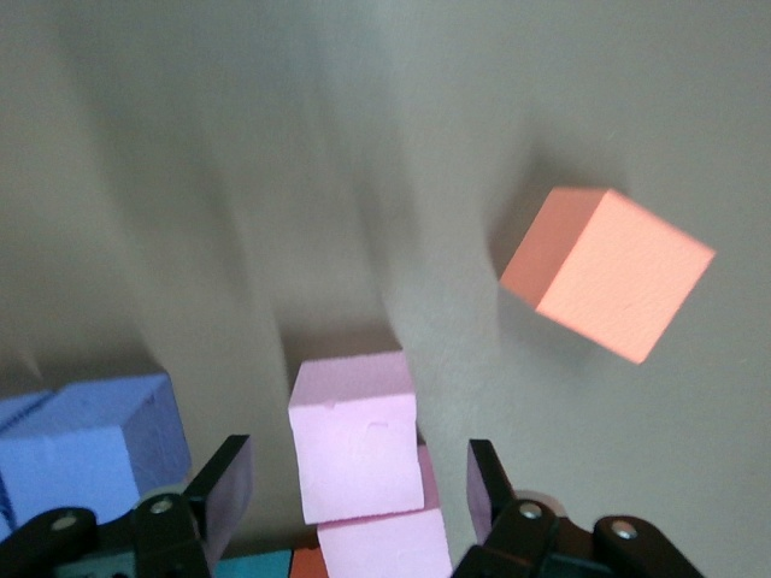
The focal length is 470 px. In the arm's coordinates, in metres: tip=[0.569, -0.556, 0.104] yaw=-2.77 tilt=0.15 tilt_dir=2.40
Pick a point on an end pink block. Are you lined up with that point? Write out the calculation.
End pink block: pixel (354, 447)
Where the gripper would land: (359, 415)
Gap right in the image ≈ -0.003 m
Gap up in the image ≈ -0.015 m
Image right, in the arm's axes = (cos(yaw), sin(yaw)) = (cos(-2.77), sin(-2.77)) = (-0.932, -0.363)
Image up, in the arm's axes = (-sin(yaw), cos(yaw)) = (0.363, -0.932)
Move = gap right * image right + gap up * image up = -0.003 * (-0.932, -0.363) + (-0.015) * (0.363, -0.932) = (-0.003, 0.015) m
New position = tip + move = (0.569, -0.556) + (-0.003, 0.015) = (0.566, -0.541) m
Length of the move = sqrt((-0.003)^2 + 0.015^2) = 0.015 m
Lined up (within 0.02 m)? 0.015 < 0.02, so yes
